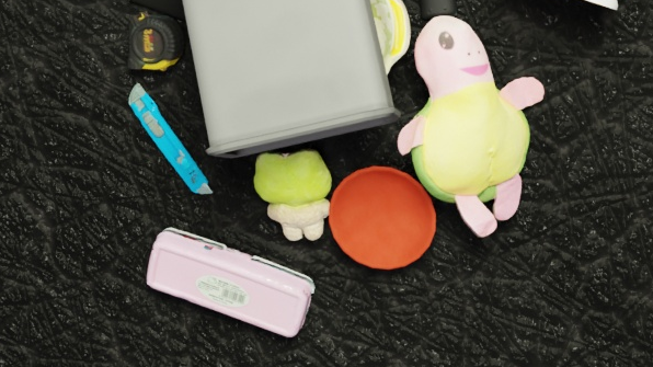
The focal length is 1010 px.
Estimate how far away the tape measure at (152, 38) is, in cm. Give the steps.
Edges: (156, 13), (156, 71)
True size across the view ~ 6.7 cm
Size in the image = 71 - 13 = 58 px
Distance from the camera = focal length * true size / size in the image = 1010 * 6.7 / 58 = 116.7 cm
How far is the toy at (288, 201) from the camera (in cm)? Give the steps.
Edges: (295, 151), (295, 241)
True size across the view ~ 10.4 cm
Size in the image = 241 - 151 = 90 px
Distance from the camera = focal length * true size / size in the image = 1010 * 10.4 / 90 = 116.7 cm
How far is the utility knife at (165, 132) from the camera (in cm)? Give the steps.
Edges: (131, 89), (204, 195)
True size across the view ~ 15.3 cm
Size in the image = sqrt((204 - 131)**2 + (195 - 89)**2) = 129 px
Distance from the camera = focal length * true size / size in the image = 1010 * 15.3 / 129 = 119.8 cm
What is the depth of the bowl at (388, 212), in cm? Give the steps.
Edges: (327, 217), (436, 217)
True size across the view ~ 12.4 cm
Size in the image = 436 - 327 = 109 px
Distance from the camera = focal length * true size / size in the image = 1010 * 12.4 / 109 = 114.9 cm
